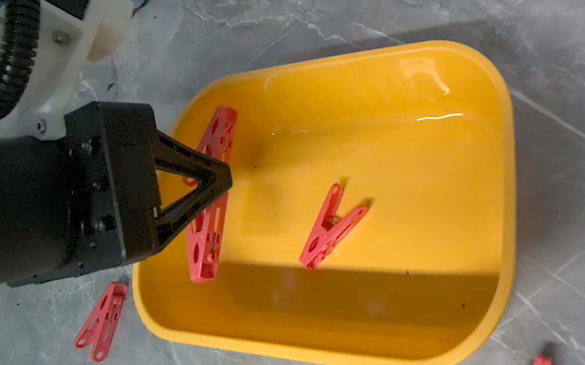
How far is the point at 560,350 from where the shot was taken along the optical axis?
211 millimetres

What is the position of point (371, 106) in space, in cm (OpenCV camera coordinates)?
(5.7, -5.0, 29.3)

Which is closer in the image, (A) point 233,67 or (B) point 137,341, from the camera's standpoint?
(B) point 137,341

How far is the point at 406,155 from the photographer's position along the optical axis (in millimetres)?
288

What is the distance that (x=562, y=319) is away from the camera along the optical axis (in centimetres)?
21.4

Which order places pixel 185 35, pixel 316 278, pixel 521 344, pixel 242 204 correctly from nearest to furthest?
pixel 521 344
pixel 316 278
pixel 242 204
pixel 185 35

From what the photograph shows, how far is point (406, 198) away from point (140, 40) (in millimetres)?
382

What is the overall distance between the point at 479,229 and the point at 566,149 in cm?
7.1

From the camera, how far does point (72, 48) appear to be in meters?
0.225

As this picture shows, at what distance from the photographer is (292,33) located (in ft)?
1.298

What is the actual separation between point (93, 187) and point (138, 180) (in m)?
0.016

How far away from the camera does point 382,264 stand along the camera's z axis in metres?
0.278

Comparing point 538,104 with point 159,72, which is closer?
point 538,104

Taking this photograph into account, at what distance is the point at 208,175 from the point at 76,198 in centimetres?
7.5

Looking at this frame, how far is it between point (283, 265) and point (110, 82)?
328mm

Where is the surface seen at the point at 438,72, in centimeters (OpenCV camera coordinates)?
(8.9, -6.3, 24.5)

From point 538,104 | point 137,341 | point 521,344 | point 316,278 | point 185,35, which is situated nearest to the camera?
point 521,344

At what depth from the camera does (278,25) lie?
1.343 feet

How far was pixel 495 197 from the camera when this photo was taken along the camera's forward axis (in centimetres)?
24.6

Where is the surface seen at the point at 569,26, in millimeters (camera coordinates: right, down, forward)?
(185, -97, 251)

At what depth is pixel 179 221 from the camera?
0.226 meters

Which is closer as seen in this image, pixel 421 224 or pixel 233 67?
pixel 421 224

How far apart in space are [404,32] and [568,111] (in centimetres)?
14.0
